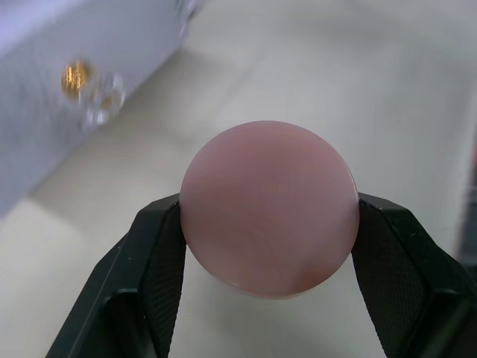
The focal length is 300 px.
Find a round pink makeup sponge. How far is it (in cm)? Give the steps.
Position in the image: (270, 210)
Opposite edges: (186, 171), (353, 243)
Size in pixels = sqrt((353 - 186)**2 + (243 - 171)**2) = 182 px
Physical size ~ 5.1 cm
Distance = focal length * physical size / size in pixels = 300 * 5.1 / 182 = 8.4 cm
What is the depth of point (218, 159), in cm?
8.4
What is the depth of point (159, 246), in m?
0.065
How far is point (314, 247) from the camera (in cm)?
7.5
